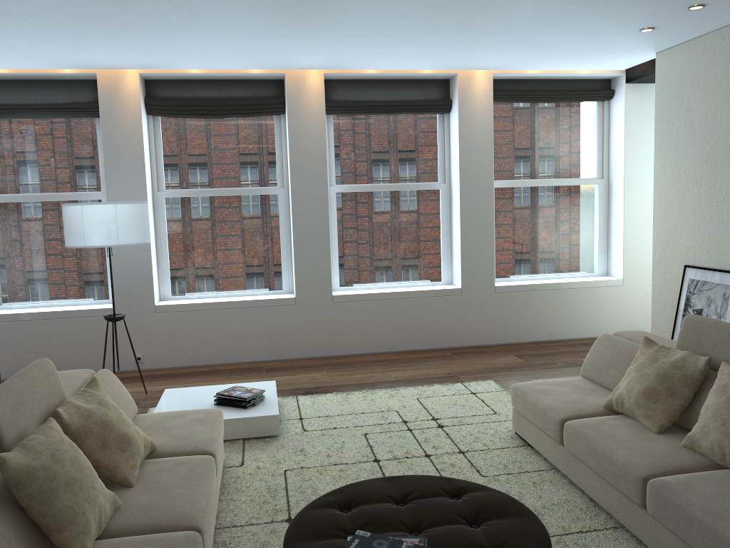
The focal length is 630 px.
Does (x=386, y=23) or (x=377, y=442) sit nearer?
(x=377, y=442)

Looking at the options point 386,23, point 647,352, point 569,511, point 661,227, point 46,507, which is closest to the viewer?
point 46,507

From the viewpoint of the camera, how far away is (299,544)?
2428 mm

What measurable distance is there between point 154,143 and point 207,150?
54 centimetres

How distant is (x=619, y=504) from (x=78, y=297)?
5670mm

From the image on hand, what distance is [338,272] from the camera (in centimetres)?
714

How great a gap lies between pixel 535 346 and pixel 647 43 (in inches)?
128

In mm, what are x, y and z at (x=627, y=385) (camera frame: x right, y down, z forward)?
(1499, 637, 3608)

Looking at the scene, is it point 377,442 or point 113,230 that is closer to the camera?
point 377,442

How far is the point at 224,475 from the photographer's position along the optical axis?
12.7ft

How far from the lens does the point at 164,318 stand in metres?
6.55

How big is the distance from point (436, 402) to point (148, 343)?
3.17 meters

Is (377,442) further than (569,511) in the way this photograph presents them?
Yes

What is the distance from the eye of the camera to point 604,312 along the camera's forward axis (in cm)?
737

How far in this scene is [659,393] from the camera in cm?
341

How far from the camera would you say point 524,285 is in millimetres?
7173

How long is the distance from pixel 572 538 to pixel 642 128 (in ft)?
18.2

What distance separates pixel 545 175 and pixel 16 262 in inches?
233

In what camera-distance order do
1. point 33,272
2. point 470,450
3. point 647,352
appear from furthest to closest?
point 33,272
point 470,450
point 647,352

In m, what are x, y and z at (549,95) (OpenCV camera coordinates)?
(2.11, -2.03, 7.22)

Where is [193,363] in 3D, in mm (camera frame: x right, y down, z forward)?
(-1802, 940, 6645)

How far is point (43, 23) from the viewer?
452cm

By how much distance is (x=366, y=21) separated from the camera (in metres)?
4.74
